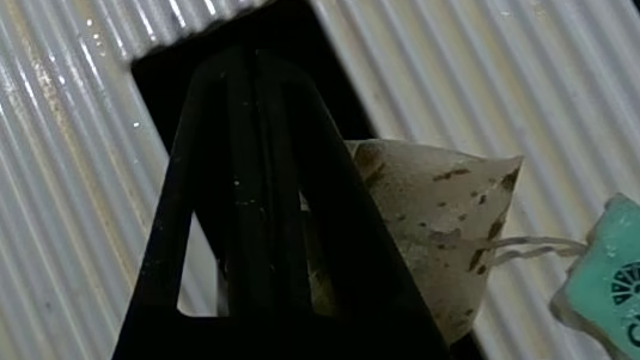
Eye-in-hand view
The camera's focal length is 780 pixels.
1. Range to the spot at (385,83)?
About 121 millimetres.
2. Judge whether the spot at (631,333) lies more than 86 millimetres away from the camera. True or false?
true
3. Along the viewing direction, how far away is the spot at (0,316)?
115 millimetres from the camera.
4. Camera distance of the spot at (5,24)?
The spot at (5,24) sits about 112 millimetres away.
